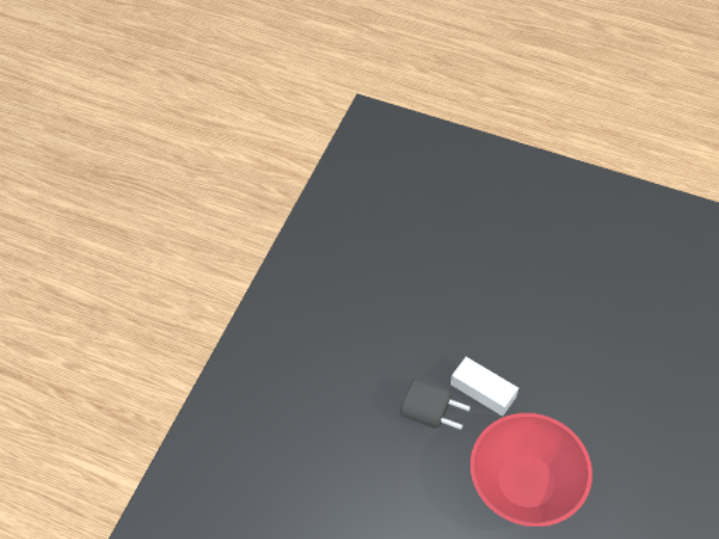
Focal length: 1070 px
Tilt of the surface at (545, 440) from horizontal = 47°
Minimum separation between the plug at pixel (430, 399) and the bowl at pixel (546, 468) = 27 millimetres
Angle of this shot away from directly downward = 34°
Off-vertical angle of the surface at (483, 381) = 90°
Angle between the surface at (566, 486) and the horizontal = 44°
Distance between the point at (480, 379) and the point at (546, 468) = 94 millimetres
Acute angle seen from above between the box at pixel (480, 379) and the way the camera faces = 54°
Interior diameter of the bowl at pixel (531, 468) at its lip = 93 millimetres
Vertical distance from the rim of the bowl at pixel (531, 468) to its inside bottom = 27 millimetres
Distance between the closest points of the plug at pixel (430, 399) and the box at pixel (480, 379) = 12 millimetres
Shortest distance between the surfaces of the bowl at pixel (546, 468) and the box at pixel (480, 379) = 19 millimetres
